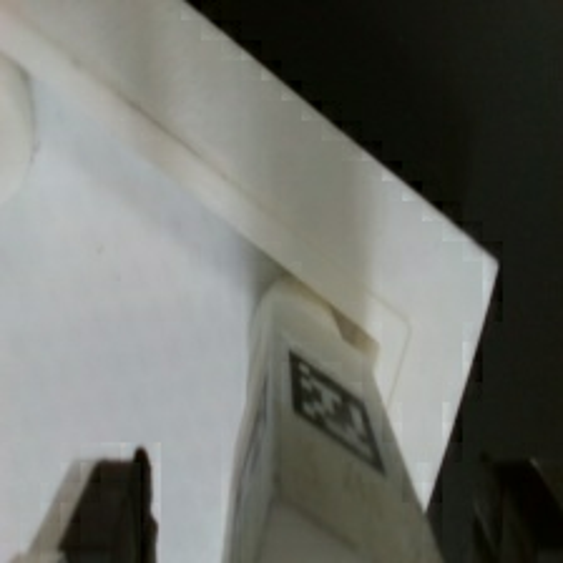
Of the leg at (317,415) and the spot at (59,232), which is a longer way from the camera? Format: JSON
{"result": "spot at (59,232)"}
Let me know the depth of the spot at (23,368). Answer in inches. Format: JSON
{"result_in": 6}
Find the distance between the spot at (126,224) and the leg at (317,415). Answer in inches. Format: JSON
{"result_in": 4}
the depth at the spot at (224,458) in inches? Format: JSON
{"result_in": 6}
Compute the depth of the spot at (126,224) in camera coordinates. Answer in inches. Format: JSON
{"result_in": 6}
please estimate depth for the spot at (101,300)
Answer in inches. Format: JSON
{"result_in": 6}
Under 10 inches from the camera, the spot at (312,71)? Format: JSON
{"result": true}
